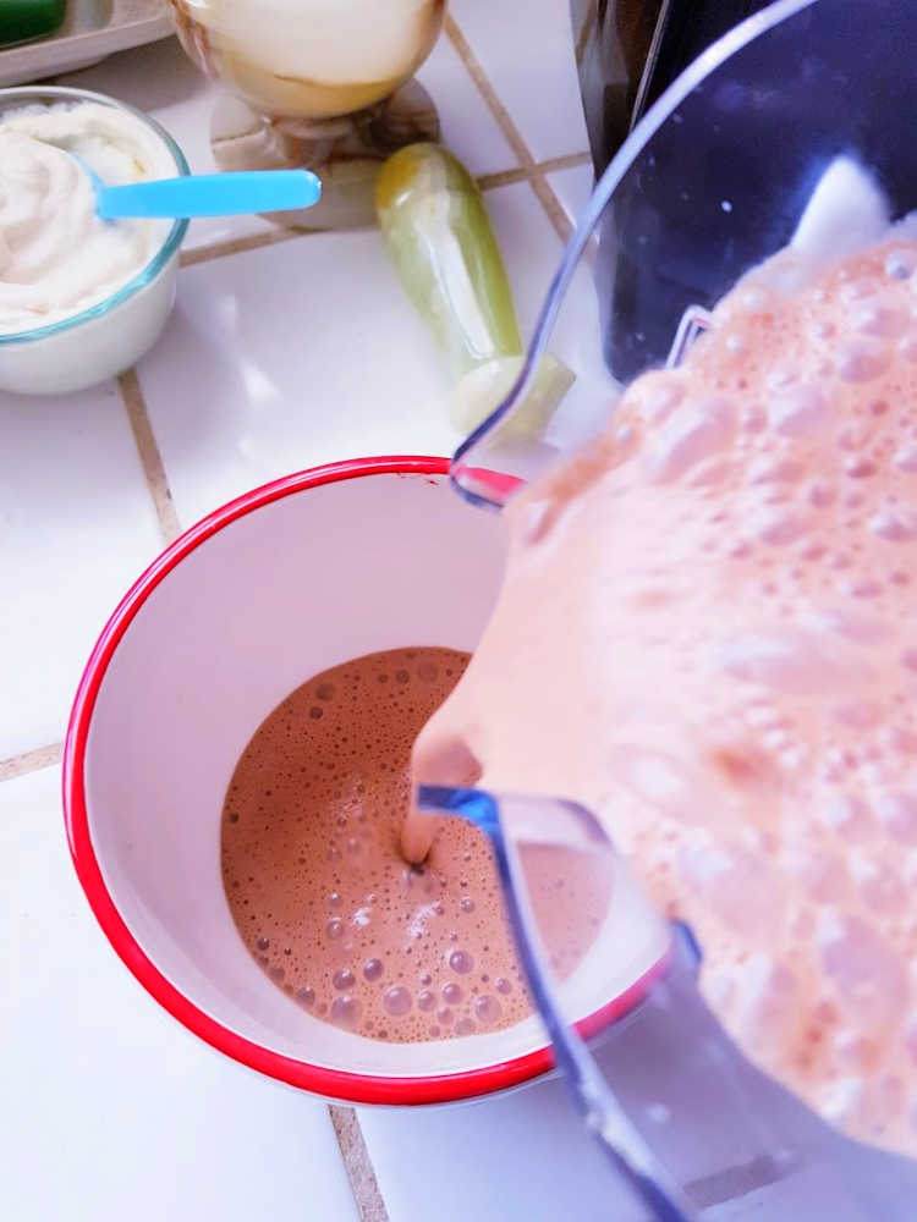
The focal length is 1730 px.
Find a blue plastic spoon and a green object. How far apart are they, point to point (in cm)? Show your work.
Blue plastic spoon: pixel (208, 194), depth ≈ 49.9 cm
Green object: pixel (459, 284), depth ≈ 51.2 cm
Difference across the image ≈ 7.6 cm
Depth difference = 51.2 - 49.9 = 1.3 cm
Distance = √(difference across the image² + depth difference²) = √(7.6² + 1.3²) = 7.7 cm
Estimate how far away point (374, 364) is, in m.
0.529
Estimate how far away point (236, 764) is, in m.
0.488
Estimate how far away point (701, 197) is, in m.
0.368
